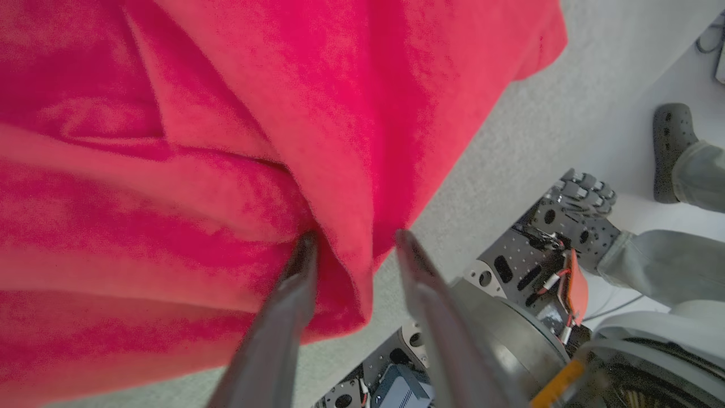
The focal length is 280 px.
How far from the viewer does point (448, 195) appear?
14.0 cm

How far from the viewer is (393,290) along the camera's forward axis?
0.459ft

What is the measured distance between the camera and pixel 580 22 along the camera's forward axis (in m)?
0.13

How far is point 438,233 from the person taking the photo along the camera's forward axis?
5.75 inches

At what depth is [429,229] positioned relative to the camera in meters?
0.14

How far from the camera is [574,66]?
0.434 ft

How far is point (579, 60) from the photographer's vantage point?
0.13 metres

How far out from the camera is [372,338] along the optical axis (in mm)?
153

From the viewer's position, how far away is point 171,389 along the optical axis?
11.3 centimetres
